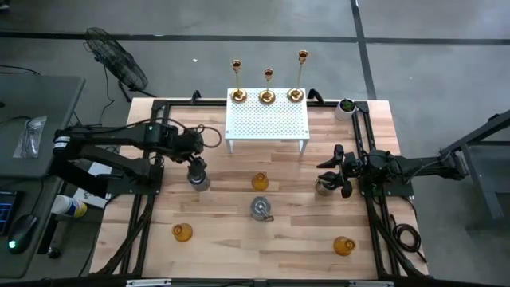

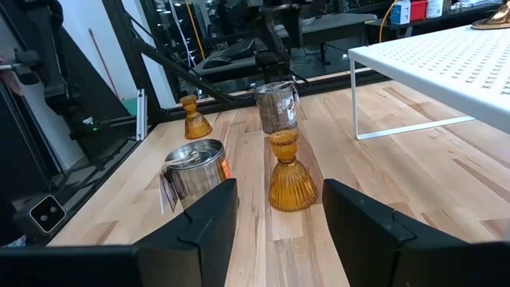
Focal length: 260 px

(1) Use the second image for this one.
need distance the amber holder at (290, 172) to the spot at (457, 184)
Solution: ~208 millimetres
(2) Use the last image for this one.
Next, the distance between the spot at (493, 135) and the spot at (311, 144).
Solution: ~279 millimetres
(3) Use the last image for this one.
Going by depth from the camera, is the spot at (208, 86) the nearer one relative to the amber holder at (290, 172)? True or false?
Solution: False
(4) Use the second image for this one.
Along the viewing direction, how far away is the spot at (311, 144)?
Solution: ~483 millimetres
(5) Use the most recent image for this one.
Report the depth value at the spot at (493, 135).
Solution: ~395 millimetres
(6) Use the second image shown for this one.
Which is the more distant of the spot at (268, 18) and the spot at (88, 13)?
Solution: The spot at (88, 13)
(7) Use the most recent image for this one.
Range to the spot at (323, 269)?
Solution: ~253 millimetres
